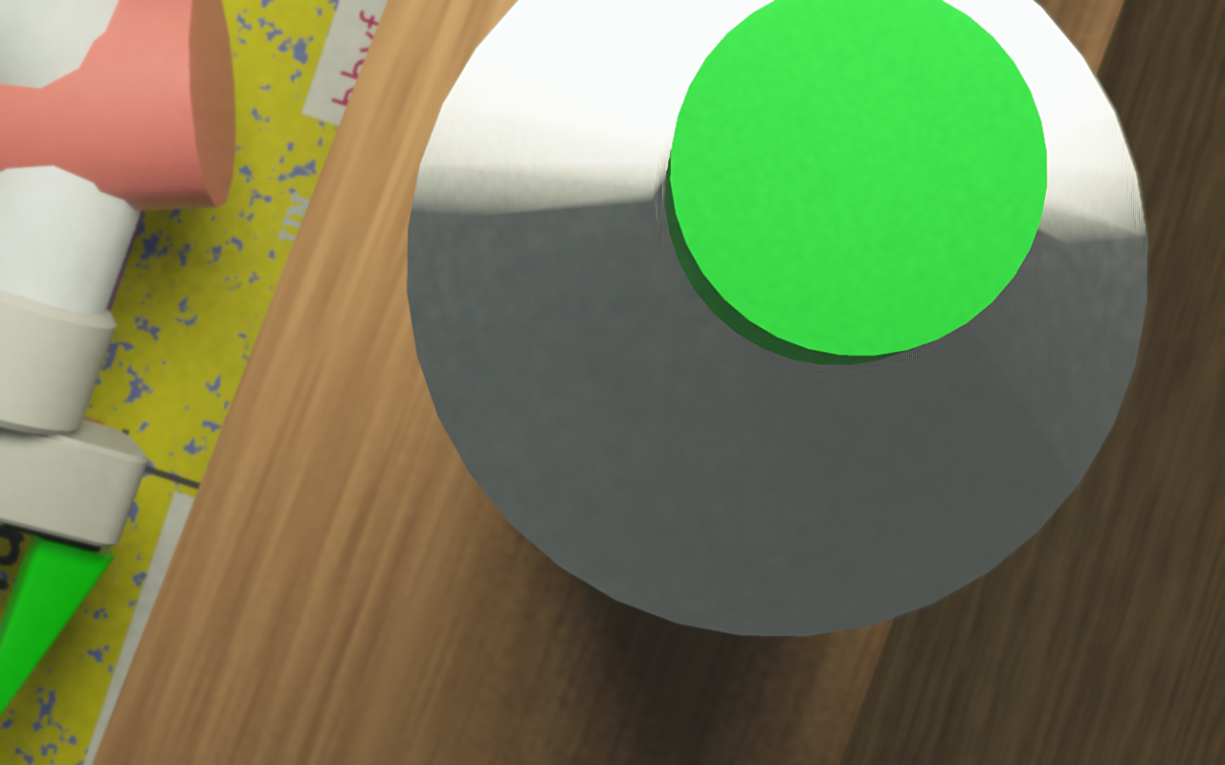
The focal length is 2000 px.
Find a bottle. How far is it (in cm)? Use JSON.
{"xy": [777, 295], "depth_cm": 15.8}
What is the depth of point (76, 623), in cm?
84.7
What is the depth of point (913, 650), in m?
1.622
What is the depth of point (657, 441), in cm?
20.3
